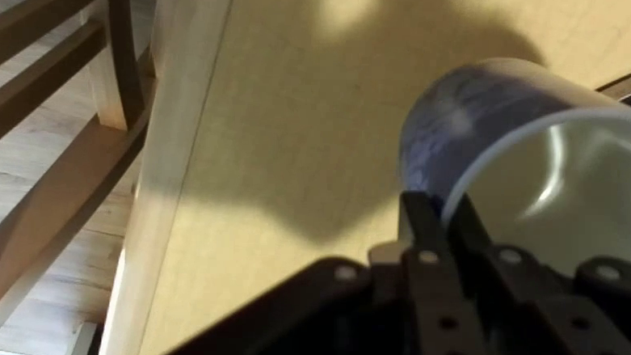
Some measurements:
Measured from the camera, the closer of the spot at pixel (536, 214) and the spot at pixel (611, 2) is the spot at pixel (536, 214).
Of the spot at pixel (435, 116) and the spot at pixel (116, 69), the one farther from the camera is the spot at pixel (116, 69).
Of the spot at pixel (269, 311) and the spot at pixel (289, 121), the camera is farther from the spot at pixel (289, 121).
The spot at pixel (278, 313) is at a depth of 11 centimetres.
